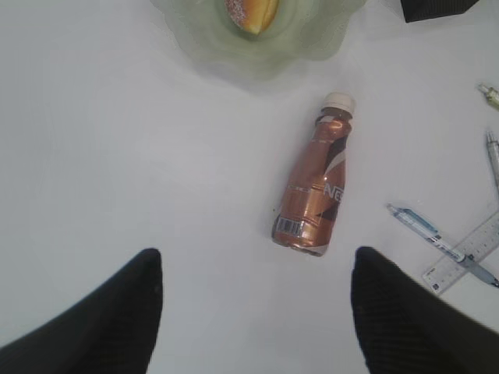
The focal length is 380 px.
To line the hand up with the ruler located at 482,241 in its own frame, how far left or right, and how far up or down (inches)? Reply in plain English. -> Aligning the claw with the ruler located at 482,241 in the gripper's own frame takes 9.6 inches right and 5.6 inches down.
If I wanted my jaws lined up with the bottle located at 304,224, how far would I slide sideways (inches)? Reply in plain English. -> Roughly 1.9 inches right for the bottle located at 304,224.
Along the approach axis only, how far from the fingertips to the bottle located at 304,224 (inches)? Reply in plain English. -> Roughly 8.6 inches.
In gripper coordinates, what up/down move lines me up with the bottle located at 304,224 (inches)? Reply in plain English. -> The up/down offset of the bottle located at 304,224 from the tool axis, in the gripper's own frame, is 3.9 inches down.
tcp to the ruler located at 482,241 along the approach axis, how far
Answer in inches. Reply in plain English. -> I'd say 10.3 inches.
